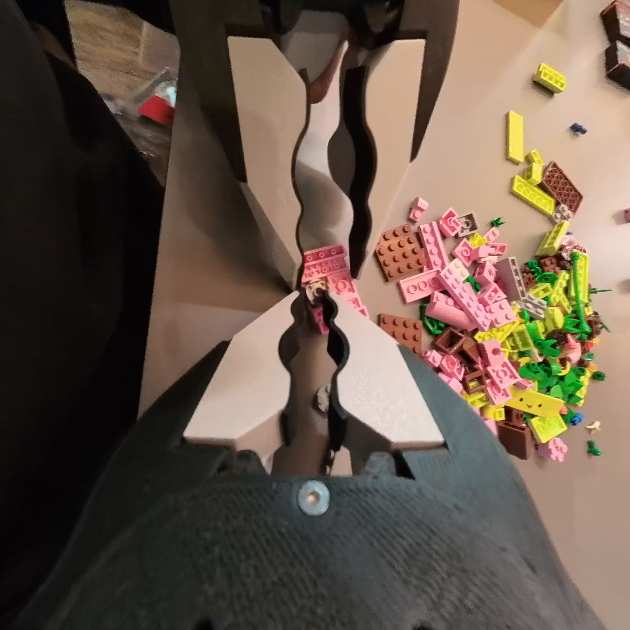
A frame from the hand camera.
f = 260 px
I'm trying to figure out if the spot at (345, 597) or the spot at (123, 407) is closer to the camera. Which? spot at (345, 597)
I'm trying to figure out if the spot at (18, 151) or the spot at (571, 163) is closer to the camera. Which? spot at (18, 151)
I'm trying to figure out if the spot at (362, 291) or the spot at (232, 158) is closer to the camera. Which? spot at (232, 158)
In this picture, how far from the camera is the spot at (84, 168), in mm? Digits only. 112
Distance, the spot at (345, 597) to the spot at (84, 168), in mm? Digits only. 163
